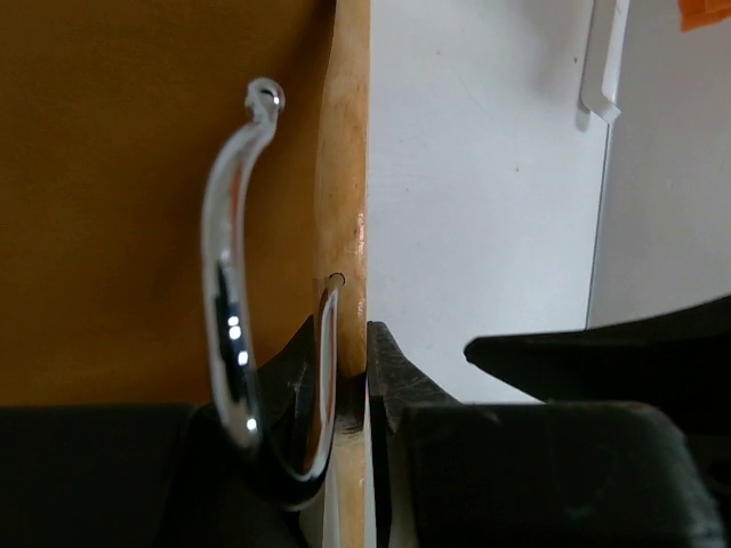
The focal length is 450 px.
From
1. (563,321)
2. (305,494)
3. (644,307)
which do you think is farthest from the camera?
(644,307)

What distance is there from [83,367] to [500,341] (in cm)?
15.8

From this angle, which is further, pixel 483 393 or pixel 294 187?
pixel 483 393

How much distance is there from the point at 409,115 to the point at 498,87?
0.101 meters

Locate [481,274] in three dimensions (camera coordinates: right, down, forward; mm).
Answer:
(87, -5, 347)

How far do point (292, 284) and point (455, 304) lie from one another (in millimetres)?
153

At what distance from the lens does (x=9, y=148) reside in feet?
0.469

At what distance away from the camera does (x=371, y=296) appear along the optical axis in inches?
10.61

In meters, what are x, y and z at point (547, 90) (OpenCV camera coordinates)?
(0.151, -0.160, 0.374)

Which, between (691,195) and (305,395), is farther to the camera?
(691,195)

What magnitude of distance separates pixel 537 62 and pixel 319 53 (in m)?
0.226

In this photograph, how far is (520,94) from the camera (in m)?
0.346

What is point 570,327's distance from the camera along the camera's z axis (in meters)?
0.482

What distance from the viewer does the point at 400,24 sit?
0.252 m

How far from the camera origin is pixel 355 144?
0.139 m

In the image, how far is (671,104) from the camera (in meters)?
0.510

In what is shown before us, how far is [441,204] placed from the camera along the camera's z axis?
30.1cm
